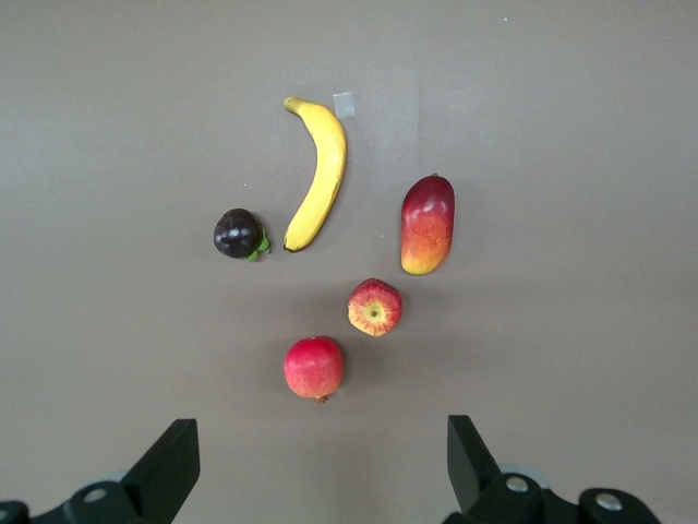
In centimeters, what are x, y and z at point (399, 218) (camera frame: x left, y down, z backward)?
(-6.1, -6.2, -54.9)

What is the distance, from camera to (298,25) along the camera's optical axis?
1.692 feet

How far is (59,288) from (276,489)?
43.4cm

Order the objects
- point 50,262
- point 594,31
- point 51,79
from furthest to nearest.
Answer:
1. point 50,262
2. point 51,79
3. point 594,31

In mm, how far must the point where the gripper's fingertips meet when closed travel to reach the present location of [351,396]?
451

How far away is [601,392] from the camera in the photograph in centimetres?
56.8

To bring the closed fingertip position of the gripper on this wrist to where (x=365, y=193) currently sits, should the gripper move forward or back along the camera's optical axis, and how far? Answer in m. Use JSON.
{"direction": "forward", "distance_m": 0.382}

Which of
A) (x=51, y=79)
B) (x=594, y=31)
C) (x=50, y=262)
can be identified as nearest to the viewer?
(x=594, y=31)

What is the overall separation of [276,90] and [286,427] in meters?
0.465

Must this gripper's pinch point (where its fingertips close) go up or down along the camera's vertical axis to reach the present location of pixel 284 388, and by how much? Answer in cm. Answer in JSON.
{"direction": "down", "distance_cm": 11.1}

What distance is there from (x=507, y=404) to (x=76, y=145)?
68.4cm

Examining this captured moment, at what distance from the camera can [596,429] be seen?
57.8cm

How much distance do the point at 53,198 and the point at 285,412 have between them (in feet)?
1.445

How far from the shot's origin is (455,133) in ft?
1.719

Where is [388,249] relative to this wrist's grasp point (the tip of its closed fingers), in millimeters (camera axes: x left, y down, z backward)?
(-58, -85, -393)

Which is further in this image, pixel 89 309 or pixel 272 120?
pixel 89 309

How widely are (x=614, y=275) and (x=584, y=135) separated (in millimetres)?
181

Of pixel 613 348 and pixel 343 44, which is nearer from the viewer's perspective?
pixel 343 44

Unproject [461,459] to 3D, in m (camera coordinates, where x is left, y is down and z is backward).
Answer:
(-0.034, 0.060, -0.131)

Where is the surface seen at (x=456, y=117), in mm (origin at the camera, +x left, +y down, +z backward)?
(-128, -184, -520)

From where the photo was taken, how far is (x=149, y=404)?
626 mm

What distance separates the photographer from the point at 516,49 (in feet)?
1.645

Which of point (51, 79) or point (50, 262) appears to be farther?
point (50, 262)

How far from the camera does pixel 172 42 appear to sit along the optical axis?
0.531 metres

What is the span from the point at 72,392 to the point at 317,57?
1.965 feet

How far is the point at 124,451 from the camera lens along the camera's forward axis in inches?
25.36

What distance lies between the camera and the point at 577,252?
537mm
